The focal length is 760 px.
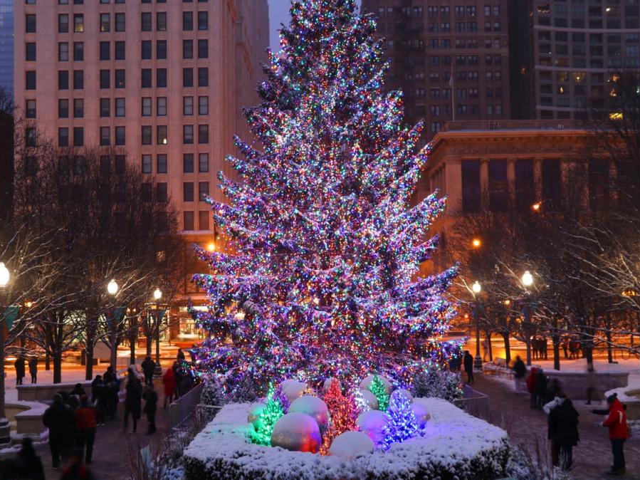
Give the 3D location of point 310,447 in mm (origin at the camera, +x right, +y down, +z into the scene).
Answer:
(-177, 3694, 13603)

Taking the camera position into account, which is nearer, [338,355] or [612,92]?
[338,355]

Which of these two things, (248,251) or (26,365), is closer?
(248,251)

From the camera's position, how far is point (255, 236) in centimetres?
2300

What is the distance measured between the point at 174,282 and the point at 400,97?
3715 cm

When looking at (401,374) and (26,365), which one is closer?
(401,374)

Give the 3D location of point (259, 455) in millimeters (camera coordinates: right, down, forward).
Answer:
(-1032, 3673, 13037)

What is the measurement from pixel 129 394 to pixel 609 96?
22.4 m

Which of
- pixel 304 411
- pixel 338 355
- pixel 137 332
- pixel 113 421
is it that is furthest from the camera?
pixel 137 332

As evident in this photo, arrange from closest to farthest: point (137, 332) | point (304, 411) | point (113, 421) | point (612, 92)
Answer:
point (304, 411), point (113, 421), point (612, 92), point (137, 332)

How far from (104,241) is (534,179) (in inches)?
1256

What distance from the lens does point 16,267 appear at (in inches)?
1050

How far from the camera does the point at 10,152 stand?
35.1 metres

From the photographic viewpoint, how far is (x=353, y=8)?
2623 cm

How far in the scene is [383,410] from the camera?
16.3 meters

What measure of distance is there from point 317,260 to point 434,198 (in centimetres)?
452

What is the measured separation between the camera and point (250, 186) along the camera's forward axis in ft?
82.0

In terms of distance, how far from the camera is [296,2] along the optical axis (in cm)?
2668

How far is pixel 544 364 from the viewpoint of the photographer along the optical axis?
1733 inches

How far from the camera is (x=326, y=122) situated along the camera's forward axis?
23796 millimetres

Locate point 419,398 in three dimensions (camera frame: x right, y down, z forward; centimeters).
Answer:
(283, 449, 2164)

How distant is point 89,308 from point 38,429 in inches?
538

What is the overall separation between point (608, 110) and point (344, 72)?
1255 cm
